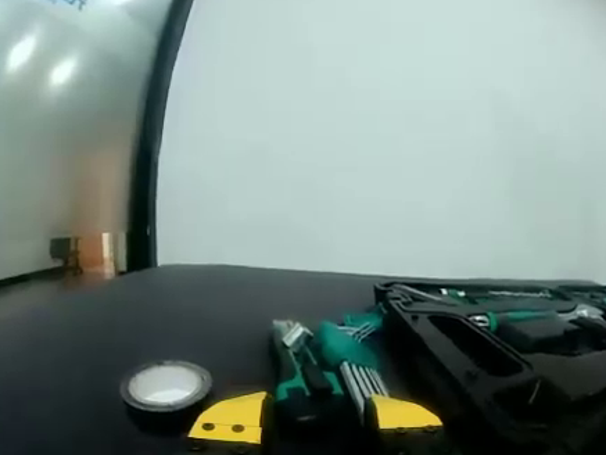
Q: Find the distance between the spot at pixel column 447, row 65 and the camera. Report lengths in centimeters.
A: It's about 58.2 cm away.
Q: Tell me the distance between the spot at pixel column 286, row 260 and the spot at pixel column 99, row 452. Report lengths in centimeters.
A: Somewhere around 55.7 cm.
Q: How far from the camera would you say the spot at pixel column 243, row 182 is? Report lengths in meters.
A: I'd estimate 0.634 m.
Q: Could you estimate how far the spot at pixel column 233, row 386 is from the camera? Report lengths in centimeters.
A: Maybe 14.7 cm.
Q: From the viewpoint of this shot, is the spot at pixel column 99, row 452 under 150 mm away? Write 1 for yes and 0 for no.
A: 1
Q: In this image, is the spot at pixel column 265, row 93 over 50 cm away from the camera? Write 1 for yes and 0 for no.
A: 1
